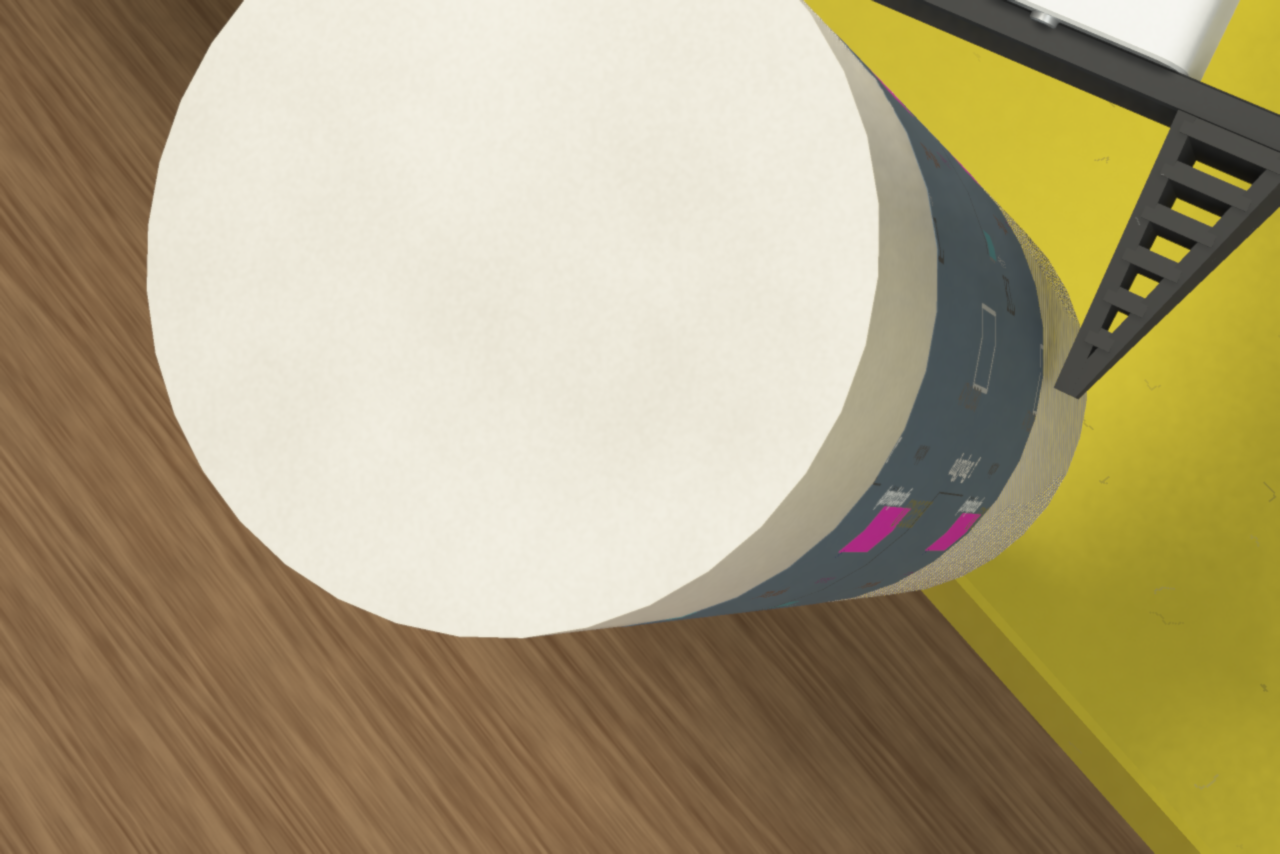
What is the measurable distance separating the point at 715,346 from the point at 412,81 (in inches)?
1.88

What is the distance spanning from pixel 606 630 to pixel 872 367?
48.18 inches

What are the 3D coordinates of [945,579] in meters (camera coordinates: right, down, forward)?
(0.061, 0.030, 0.469)

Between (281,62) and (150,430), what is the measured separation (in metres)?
1.288

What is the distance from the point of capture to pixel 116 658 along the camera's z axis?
146.4 centimetres

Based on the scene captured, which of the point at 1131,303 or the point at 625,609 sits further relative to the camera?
the point at 1131,303

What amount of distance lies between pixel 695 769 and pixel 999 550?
98.3 centimetres

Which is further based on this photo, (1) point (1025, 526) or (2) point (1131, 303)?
(1) point (1025, 526)

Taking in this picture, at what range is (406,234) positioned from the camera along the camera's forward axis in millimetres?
270

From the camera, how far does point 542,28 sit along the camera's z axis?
0.266 meters

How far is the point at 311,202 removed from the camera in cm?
27.3

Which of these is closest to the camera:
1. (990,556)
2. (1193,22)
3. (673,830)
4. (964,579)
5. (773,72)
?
(773,72)

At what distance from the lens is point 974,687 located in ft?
4.804

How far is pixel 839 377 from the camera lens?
25.5 centimetres

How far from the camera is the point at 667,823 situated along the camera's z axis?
4.671ft

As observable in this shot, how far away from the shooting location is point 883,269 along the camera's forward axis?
0.257 m

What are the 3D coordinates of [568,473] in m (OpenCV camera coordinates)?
(-0.008, 0.005, 0.263)

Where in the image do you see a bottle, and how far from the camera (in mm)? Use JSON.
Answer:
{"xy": [595, 314], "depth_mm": 263}
